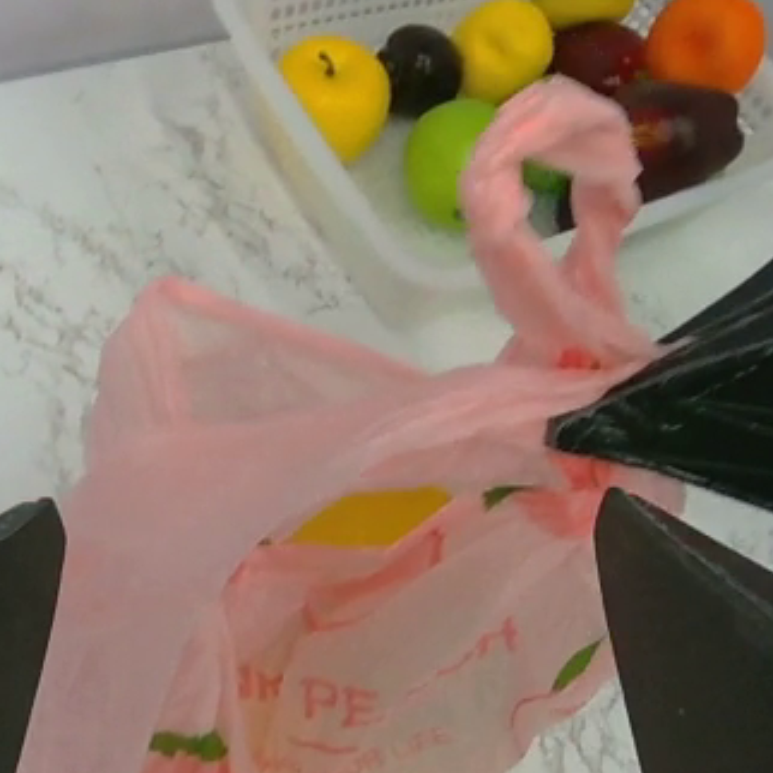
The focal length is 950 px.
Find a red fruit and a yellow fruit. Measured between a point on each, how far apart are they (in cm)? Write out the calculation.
Red fruit: at (601, 54), depth ≈ 65.4 cm
Yellow fruit: at (500, 39), depth ≈ 65.5 cm
Gap across the image ≈ 7.1 cm
Depth gap = 65.5 − 65.4 = 0.1 cm
Total distance = √(gap across the image² + depth gap²) = √(7.1² + 0.1²) = 7.1 cm
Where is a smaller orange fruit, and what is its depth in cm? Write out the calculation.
Position in the image: (709, 39)
Opposite edges: (654, 26), (765, 46)
Size in pixels = √((765 − 654)² + (46 − 26)²) = 113 px
Real size ≈ 7.1 cm
Distance from the camera = focal length × real size / size in pixels = 950 × 7.1 / 113 = 59.7 cm
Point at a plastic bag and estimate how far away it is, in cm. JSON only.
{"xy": [277, 706], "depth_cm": 34.8}
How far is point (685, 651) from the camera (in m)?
0.114
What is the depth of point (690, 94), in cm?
55.9
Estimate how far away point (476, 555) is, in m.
0.311
